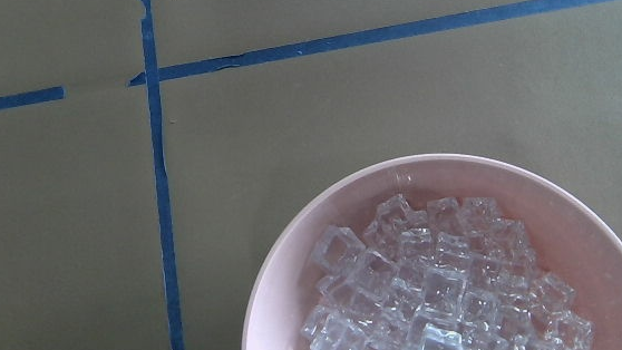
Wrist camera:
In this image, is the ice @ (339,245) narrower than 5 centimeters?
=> yep
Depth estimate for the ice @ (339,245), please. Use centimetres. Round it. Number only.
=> 32
